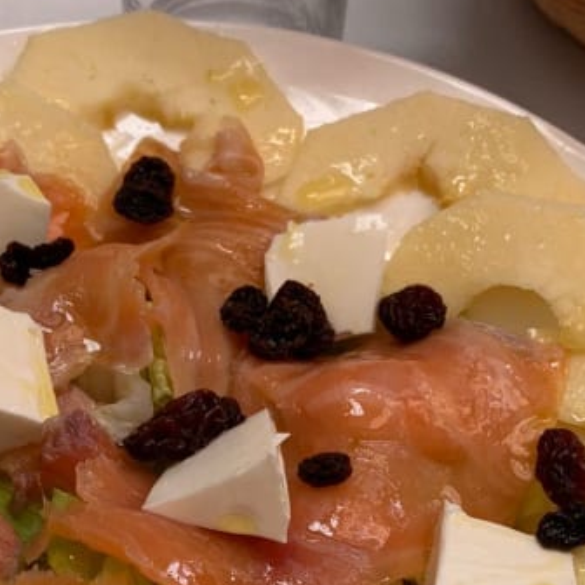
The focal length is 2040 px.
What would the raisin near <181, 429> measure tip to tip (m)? 0.027 m
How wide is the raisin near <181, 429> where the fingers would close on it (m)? 0.013 m
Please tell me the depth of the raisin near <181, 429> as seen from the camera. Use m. 0.460 m
